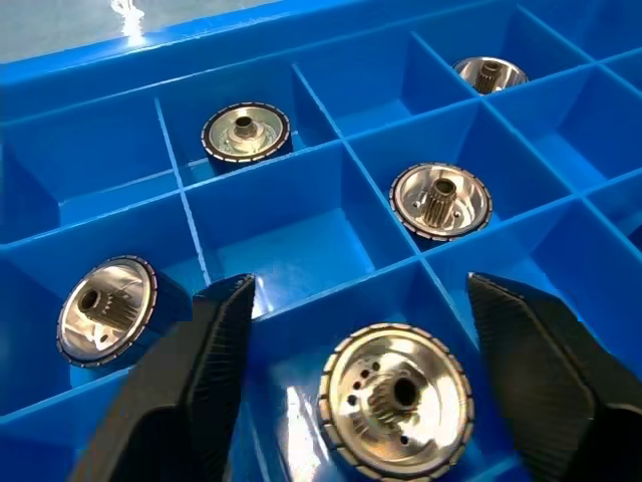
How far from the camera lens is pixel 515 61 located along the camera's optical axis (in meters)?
0.196

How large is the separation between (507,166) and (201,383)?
0.137 meters

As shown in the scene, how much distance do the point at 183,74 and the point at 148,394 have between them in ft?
0.419

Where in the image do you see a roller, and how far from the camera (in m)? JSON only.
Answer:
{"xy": [396, 403], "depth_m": 0.097}

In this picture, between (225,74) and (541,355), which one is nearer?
(541,355)

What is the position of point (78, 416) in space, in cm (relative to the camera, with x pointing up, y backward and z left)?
(-4.5, -10.0, 6.0)

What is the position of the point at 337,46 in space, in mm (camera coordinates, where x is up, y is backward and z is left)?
(82, -168, -10)

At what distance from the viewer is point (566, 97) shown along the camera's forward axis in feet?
0.560

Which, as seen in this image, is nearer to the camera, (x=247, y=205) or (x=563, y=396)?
(x=563, y=396)

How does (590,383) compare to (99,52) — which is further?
(99,52)

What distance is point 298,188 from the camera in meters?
0.149

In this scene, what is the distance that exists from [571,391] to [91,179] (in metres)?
0.179

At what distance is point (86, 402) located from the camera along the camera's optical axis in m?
0.097

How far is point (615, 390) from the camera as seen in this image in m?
0.060

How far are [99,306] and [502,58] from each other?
214 millimetres

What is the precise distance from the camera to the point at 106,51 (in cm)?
13.8

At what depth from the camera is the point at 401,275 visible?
0.378 feet

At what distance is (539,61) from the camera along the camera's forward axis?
0.185 metres
